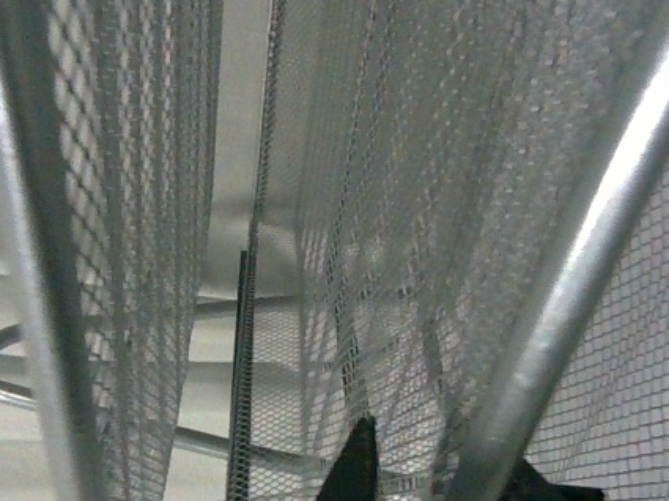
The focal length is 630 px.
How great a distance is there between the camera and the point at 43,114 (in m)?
0.066

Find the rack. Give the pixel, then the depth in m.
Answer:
(594, 241), 0.068 m

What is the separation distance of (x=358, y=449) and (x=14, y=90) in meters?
0.059

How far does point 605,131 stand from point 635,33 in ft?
0.041

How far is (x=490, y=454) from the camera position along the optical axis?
0.074 m

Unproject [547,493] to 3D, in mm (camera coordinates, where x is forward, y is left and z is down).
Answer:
(72, -25, 29)

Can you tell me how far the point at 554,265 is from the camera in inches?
2.77

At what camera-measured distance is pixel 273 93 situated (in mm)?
401

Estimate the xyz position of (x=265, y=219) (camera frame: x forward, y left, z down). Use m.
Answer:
(0.417, 0.045, -0.020)

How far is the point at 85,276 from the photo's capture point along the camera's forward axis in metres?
0.085

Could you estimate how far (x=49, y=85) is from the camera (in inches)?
2.61

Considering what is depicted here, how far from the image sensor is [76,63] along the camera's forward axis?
0.281 feet

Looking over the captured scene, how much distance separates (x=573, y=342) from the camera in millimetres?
72

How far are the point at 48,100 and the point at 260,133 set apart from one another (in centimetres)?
36.9
